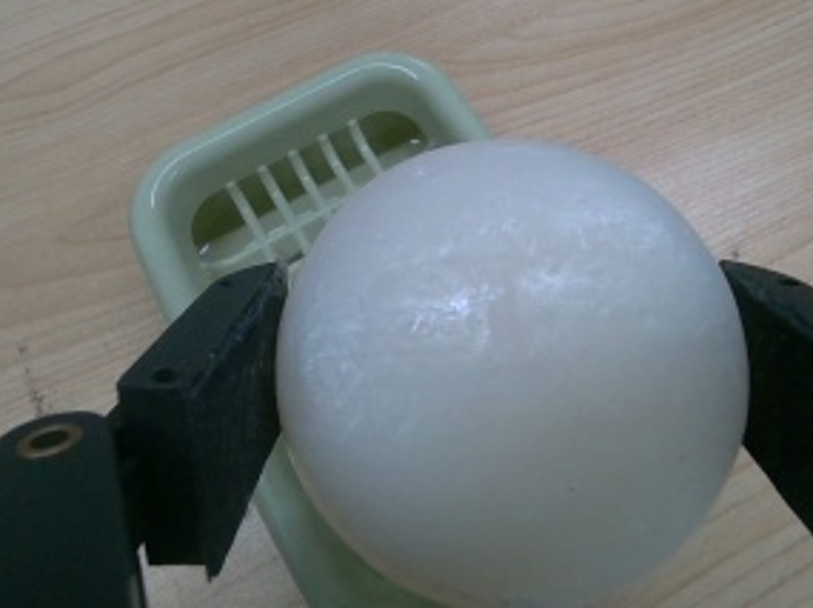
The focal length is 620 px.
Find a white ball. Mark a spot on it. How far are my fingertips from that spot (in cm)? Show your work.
Where the fingertips would meet: at (486, 306), depth ≈ 11.4 cm
White ball: at (514, 369), depth ≈ 7.0 cm
Ahead = object depth - fingertip depth = 7.0 - 11.4 = -4.4 cm
Right of the fingertips ≈ 0.0 cm
Down from the fingertips ≈ 0.4 cm
Straight-line distance = √(ahead² + right² + down²) = √((-4.4)² + 0.0² + 0.4²) = 4.4 cm
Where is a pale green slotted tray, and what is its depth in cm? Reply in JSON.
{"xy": [243, 192], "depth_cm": 15.6}
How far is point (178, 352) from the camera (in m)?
0.07
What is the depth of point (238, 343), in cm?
7.6
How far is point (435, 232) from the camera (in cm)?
7.7
